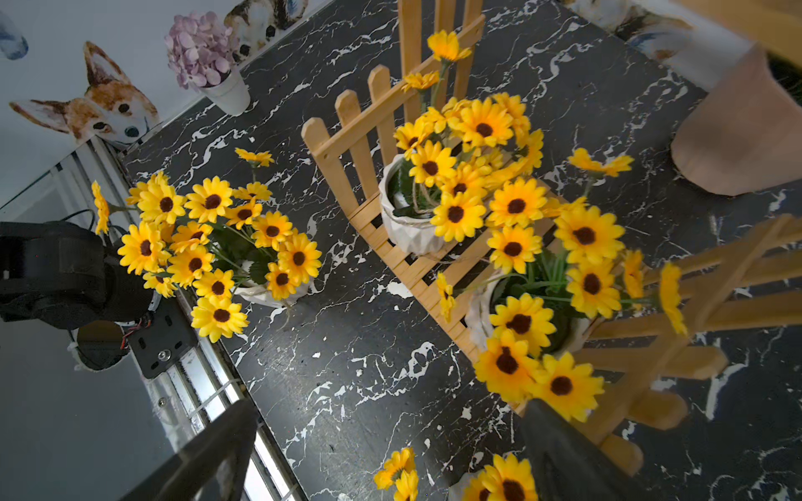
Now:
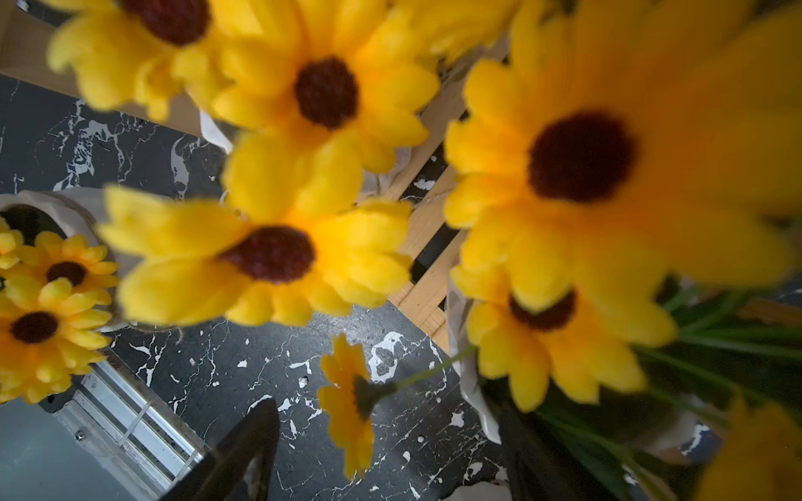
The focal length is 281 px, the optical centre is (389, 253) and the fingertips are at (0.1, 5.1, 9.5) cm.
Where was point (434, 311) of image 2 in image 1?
[458, 323]
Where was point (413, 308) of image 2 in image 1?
[445, 320]
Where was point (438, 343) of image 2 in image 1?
[458, 345]
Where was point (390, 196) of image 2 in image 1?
[437, 256]
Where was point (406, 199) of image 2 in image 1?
[445, 261]
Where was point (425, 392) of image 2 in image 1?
[445, 389]
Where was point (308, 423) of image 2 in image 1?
[355, 408]
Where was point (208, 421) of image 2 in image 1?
[275, 401]
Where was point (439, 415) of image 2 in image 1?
[454, 408]
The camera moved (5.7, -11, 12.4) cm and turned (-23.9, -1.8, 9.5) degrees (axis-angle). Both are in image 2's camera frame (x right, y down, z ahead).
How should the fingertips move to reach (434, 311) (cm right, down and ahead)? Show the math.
Same point in image 1: (458, 323)
Lens distortion: small
Without the rotation = (458, 323) rotated by (23.9, 1.8, -9.5) degrees = (468, 191)
Parallax in y = 191 - 311 = -120 px
Pixels from centre = 191 - 253 = -62 px
Depth = (focal length × move down - pixels from centre × move ahead) / parallax = (281 × (-11) - (-62) × 12.4) / (-120) = (-3091 - (-768.8)) / (-120) = -2322.2 / (-120) = 19.4 cm
Right of the camera ≈ 3.1 cm
Down from the camera ≈ 3.7 cm
From the fingertips = (right, down, depth) - fingertips = (3.1, 3.7, 19.4) - (0.1, 5.1, 9.5) = (3.0, -1.4, 9.9) cm
Would closing now pinch that exact spot? no
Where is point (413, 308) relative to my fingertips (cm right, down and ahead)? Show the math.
Same point in image 1: (445, 320)
Lens distortion: small
Without the rotation = (445, 320) rotated by (23.9, 1.8, -9.5) degrees = (455, 191)
Parallax in y = 191 - 308 = -117 px
Pixels from centre = 191 - 253 = -62 px
Depth = (focal length × move down - pixels from centre × move ahead) / parallax = (281 × (-11) - (-62) × 12.4) / (-117) = (-3091 - (-768.8)) / (-117) = -2322.2 / (-117) = 19.8 cm
Right of the camera ≈ 1.7 cm
Down from the camera ≈ 3.6 cm
From the fingertips = (right, down, depth) - fingertips = (1.7, 3.6, 19.8) - (0.1, 5.1, 9.5) = (1.6, -1.5, 10.3) cm
Would closing now pinch that exact spot? no
